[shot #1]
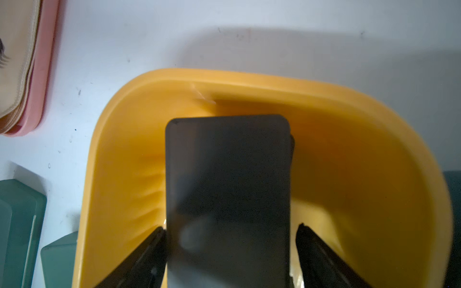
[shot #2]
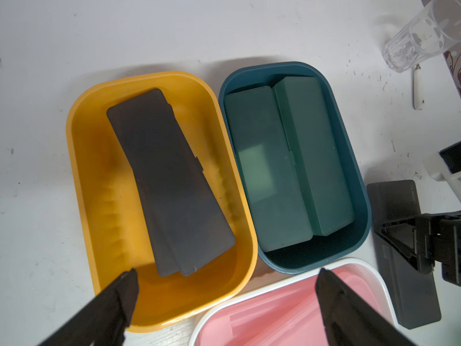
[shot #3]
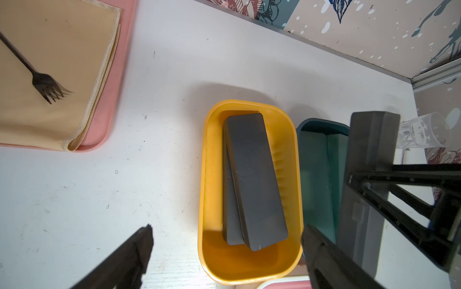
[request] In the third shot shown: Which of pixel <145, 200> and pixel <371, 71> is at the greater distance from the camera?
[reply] pixel <371, 71>
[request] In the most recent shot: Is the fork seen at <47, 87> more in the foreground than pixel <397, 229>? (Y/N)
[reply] N
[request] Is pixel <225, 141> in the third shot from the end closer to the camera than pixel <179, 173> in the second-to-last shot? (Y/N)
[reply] Y
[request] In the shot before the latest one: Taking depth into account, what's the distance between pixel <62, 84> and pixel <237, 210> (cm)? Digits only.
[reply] 28.9
